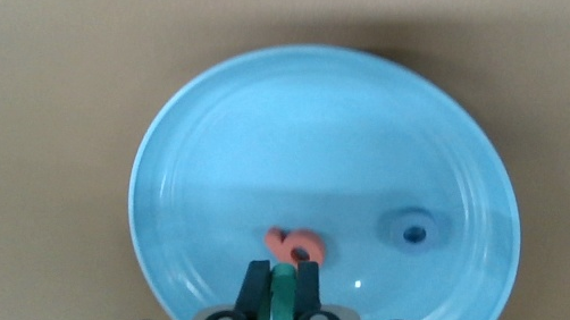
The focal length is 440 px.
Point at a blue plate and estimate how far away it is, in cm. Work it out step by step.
Pixel: (323, 139)
Edges: (132, 176), (516, 210)
Size in pixels = sqrt((516 - 132)^2 + (210 - 176)^2) = 386 px
True size ≈ 18.8 cm
Depth = focal length * true size / size in pixels = 440 * 18.8 / 386 = 21.4 cm
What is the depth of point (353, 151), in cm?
22.5
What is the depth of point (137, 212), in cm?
23.5
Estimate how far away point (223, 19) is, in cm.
22.0
